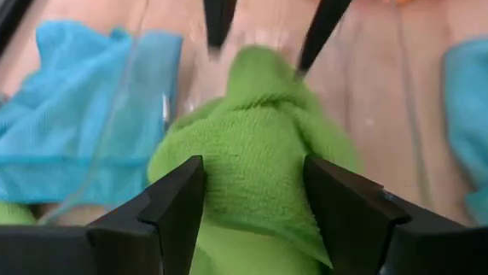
how much to move the arm left or right and up or down so it lines up with the green towel at pixel (252, 139)
Measure in centimetres. Answer in JSON. Count right and down as positive. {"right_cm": -0.1, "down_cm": -1.2}
